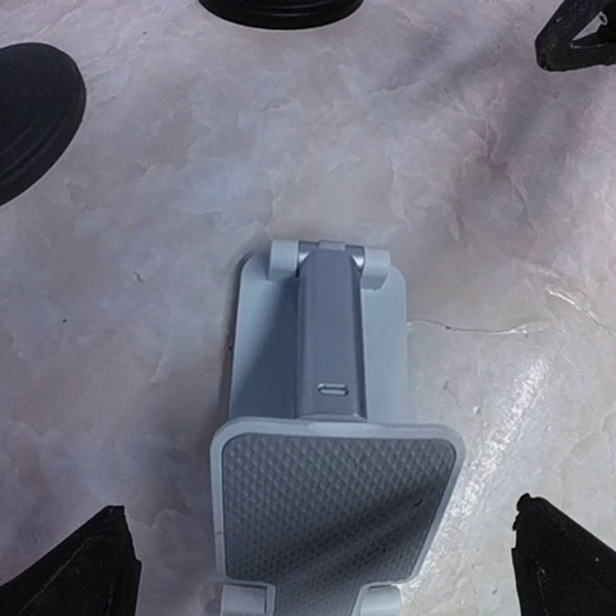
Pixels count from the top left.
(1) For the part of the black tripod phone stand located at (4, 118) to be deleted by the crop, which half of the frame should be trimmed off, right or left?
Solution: Left
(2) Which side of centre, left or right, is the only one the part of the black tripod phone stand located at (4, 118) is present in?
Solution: Left
